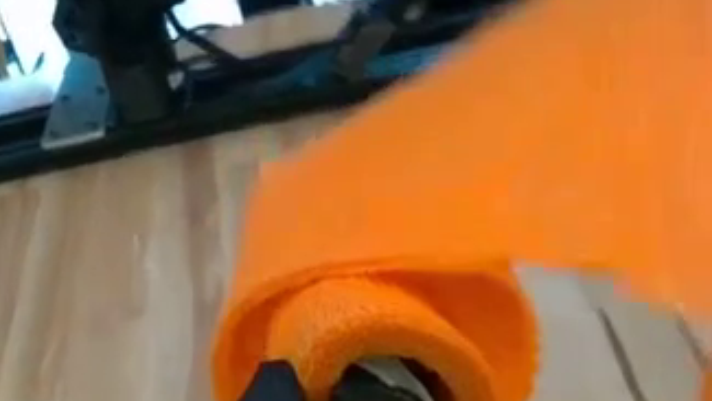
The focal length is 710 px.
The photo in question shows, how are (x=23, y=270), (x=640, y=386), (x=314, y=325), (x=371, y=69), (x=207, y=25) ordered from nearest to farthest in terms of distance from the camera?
1. (x=314, y=325)
2. (x=640, y=386)
3. (x=23, y=270)
4. (x=371, y=69)
5. (x=207, y=25)

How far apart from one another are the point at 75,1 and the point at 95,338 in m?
0.232

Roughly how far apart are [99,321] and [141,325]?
28 mm

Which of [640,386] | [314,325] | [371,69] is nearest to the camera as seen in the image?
[314,325]

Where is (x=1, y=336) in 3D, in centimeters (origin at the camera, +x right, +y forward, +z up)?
(-21.5, 39.6, -8.1)

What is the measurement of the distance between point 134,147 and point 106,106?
4.7 cm

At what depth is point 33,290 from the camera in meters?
0.425

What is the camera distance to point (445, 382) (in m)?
0.102

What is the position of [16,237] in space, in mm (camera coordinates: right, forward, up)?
(-240, 471, -25)

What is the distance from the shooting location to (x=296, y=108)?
541 mm

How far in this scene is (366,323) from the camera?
9.8 cm

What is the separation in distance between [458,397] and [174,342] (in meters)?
0.304

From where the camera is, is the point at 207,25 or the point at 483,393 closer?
the point at 483,393

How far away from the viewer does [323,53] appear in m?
0.553

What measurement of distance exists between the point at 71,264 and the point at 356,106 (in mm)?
239

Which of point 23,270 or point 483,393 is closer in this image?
point 483,393

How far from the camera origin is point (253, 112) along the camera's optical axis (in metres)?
0.537

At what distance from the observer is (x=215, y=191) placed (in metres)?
0.487

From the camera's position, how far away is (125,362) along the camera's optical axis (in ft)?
1.216

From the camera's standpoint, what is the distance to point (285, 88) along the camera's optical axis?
1.767ft

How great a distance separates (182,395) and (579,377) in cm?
19.2

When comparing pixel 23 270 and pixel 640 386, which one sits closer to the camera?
pixel 640 386

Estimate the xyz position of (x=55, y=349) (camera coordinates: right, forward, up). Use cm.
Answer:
(-17.4, 38.4, -8.6)
